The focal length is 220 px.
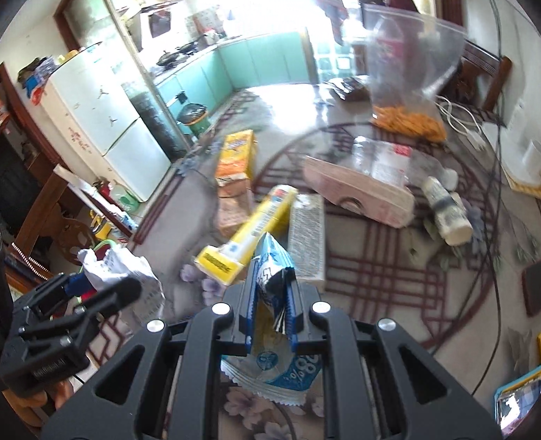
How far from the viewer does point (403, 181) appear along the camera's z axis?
26.1 centimetres

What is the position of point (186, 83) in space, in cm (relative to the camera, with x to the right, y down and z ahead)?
(-89.3, -143.9, 182.5)

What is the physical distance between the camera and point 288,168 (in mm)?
375

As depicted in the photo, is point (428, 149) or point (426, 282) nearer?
point (426, 282)

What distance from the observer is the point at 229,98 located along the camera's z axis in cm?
248.9

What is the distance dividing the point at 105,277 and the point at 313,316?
0.136 meters

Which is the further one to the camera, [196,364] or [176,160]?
[176,160]

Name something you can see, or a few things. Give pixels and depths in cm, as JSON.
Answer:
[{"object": "crinkled blue-and-white foil snack wrapper", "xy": [272, 269], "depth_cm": 9.8}]

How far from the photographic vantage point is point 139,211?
167.7 centimetres

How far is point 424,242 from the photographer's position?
0.773 feet

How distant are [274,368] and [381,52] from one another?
0.509 meters

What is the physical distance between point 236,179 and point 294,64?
244.9 centimetres

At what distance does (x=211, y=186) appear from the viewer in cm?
40.2

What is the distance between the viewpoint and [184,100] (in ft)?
6.126

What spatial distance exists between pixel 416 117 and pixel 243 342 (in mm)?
452

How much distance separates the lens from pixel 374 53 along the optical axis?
11.84 inches

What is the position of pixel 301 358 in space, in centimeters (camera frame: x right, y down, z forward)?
(1.5, 6.7, 8.8)

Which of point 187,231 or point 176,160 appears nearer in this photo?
point 187,231
